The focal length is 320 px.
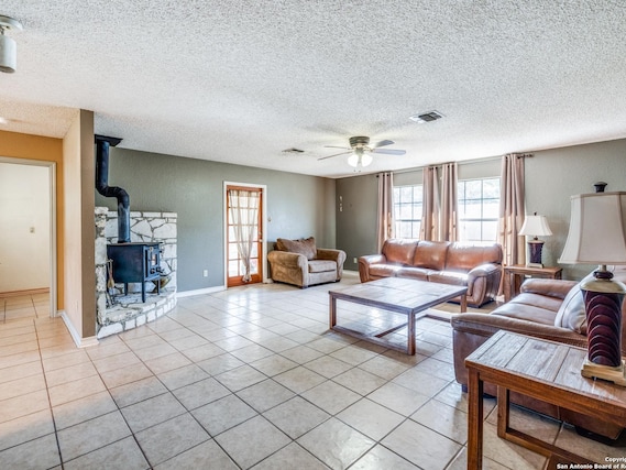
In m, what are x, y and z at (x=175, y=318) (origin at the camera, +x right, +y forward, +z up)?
(-1.83, 4.19, -1.11)

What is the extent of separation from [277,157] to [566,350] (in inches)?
190

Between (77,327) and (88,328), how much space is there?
241 mm

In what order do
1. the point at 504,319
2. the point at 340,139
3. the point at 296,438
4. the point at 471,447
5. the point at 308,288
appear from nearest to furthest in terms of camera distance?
the point at 471,447 → the point at 296,438 → the point at 504,319 → the point at 340,139 → the point at 308,288

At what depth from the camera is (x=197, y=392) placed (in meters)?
2.37

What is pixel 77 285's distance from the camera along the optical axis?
129 inches

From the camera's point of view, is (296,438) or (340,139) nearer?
(296,438)

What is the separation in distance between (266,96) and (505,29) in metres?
1.84

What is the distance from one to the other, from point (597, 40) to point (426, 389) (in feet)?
8.49

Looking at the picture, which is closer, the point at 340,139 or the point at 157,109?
the point at 157,109

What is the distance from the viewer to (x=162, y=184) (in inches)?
206

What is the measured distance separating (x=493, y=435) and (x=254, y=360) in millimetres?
1876

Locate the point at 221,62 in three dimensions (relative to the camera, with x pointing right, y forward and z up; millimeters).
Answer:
(-664, 2290, 1245)

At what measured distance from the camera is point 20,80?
2.51m

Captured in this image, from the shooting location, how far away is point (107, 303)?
12.8ft

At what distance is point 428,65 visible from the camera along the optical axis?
2.40 meters

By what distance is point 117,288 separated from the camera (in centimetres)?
444

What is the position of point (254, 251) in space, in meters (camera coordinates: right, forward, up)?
(-1.24, 6.71, -0.35)

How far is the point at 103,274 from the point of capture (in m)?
3.46

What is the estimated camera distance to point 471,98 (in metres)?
3.03

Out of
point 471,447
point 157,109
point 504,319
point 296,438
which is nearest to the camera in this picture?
point 471,447

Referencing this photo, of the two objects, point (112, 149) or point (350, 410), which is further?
point (112, 149)

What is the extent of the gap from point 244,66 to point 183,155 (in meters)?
3.51
